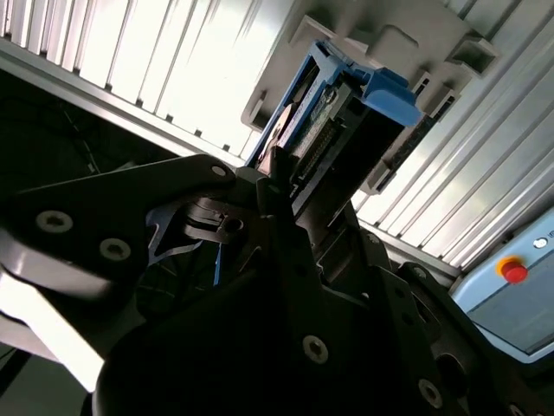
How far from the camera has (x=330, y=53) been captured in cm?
17.3

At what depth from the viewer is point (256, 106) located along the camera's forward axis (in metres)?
0.402

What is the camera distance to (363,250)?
119 millimetres

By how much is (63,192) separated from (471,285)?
545mm

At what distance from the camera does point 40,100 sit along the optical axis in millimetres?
1276

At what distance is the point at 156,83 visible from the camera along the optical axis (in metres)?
0.410

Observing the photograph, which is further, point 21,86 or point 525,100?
point 21,86

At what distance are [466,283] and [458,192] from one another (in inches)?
5.48

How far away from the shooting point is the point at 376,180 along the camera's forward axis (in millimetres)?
429

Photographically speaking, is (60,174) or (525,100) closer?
(525,100)

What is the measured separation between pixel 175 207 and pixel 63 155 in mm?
1545

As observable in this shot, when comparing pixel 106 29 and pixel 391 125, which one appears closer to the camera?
pixel 391 125

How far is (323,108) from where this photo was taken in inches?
5.56

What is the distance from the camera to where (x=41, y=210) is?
0.069 meters

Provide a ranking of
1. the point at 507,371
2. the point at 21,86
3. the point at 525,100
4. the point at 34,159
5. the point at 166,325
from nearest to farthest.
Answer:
the point at 166,325, the point at 507,371, the point at 525,100, the point at 21,86, the point at 34,159

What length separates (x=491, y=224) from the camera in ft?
1.569

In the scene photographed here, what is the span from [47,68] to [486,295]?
26.09 inches

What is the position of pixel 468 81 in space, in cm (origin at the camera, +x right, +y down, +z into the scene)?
(21.8, -14.1, 38.3)

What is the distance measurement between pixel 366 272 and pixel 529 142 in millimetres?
436

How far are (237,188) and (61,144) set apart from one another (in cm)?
152.0

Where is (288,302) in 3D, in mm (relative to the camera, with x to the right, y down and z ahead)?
(3, 21, 74)

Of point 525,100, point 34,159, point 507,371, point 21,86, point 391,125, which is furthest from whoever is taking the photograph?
point 34,159

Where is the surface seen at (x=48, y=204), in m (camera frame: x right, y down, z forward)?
(-0.047, 0.000, 0.071)
